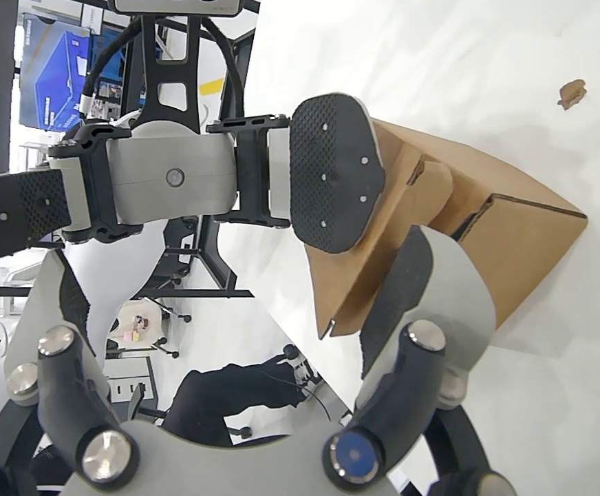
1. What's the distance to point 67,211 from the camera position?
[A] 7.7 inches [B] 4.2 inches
B
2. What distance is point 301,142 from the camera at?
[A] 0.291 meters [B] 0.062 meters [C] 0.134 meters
C
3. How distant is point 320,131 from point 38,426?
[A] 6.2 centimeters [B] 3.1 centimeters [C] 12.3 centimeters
C
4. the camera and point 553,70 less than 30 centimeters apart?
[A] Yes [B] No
A
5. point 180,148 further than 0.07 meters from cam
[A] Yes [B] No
A
